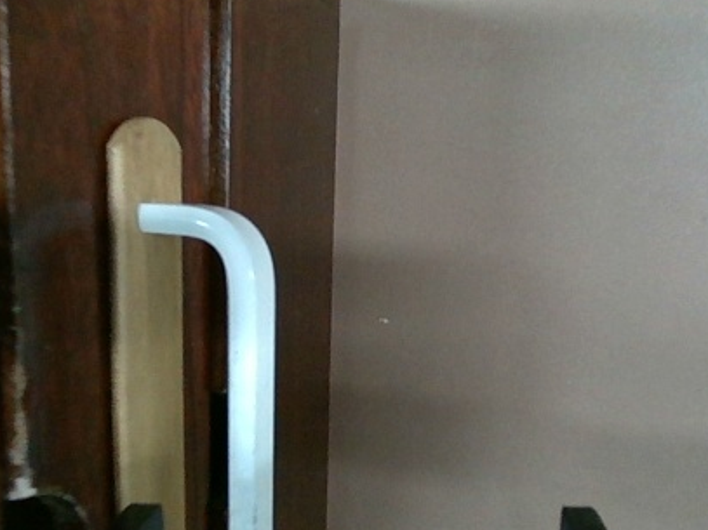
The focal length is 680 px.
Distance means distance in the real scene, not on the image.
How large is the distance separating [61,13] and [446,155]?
187 millimetres

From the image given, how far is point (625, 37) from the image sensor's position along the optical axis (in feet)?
0.892

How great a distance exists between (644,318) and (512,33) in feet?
0.441

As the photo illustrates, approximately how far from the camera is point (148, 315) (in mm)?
169

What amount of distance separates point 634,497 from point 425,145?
0.184 m

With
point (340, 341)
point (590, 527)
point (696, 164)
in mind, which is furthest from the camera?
point (340, 341)

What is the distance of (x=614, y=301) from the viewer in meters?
0.283

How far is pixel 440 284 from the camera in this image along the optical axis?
0.307m

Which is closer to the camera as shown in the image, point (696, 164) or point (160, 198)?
point (160, 198)

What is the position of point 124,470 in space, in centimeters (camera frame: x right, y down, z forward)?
(-5.6, 5.0, 16.7)

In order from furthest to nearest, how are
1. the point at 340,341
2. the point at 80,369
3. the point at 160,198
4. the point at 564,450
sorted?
the point at 340,341
the point at 564,450
the point at 160,198
the point at 80,369

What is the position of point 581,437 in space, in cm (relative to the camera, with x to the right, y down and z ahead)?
(10.2, 7.7, 29.3)

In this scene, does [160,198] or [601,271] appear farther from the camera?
[601,271]

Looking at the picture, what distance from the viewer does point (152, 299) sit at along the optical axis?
0.558ft

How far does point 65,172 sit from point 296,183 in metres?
0.129

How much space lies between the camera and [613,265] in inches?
11.10

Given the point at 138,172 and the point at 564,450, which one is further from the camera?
the point at 564,450

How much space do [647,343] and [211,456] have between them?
0.189 m

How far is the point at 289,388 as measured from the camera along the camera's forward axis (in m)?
0.279

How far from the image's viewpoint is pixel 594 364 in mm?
289

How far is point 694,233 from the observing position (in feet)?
0.887

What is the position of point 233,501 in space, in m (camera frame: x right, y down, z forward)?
(-0.030, 0.059, 0.169)

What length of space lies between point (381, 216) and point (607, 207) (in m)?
0.100
